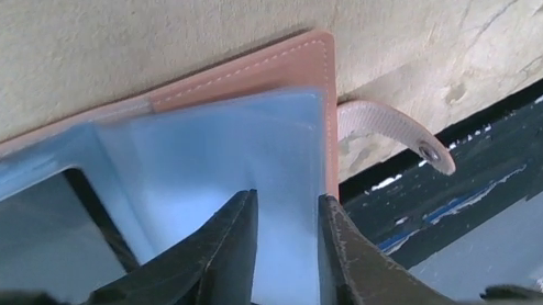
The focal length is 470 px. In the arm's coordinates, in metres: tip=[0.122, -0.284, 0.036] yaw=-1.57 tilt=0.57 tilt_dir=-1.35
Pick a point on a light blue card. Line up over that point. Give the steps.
Light blue card: pixel (201, 154)
Spot straight below the gripper: (280, 194)
Gap right in the image ≈ -0.020 m
Gap up in the image ≈ 0.017 m
Image right, in the arm's axes = (cos(yaw), sin(yaw)) = (cos(-1.57), sin(-1.57)) = (0.001, -1.000)
Image up, in the arm's axes = (-sin(yaw), cos(yaw)) = (1.000, 0.001)
Move = gap right · image right + gap up · image up = -0.020 · (0.001, -1.000) + 0.017 · (1.000, 0.001) = (0.017, 0.020) m
Goal = tip + move = (0.122, -0.284) + (0.017, 0.020) = (0.139, -0.264) m
Length of the move = √(0.017² + 0.020²) = 0.026 m
Lined up before moving (within 0.02 m)? 0.026 ≥ 0.02, so no
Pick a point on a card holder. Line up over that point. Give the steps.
Card holder: pixel (278, 77)
Spot straight below the gripper: (280, 194)
Gap right in the image ≈ 0.012 m
Gap up in the image ≈ 0.027 m
Image right, in the arm's axes = (cos(yaw), sin(yaw)) = (cos(-1.57), sin(-1.57)) = (0.001, -1.000)
Image up, in the arm's axes = (-sin(yaw), cos(yaw)) = (1.000, 0.001)
Move = gap right · image right + gap up · image up = 0.012 · (0.001, -1.000) + 0.027 · (1.000, 0.001) = (0.027, -0.012) m
Goal = tip + move = (0.122, -0.284) + (0.027, -0.012) = (0.149, -0.296) m
Length of the move = √(0.027² + (-0.012)²) = 0.030 m
Lined up before moving (within 0.02 m)? 0.030 ≥ 0.02, so no
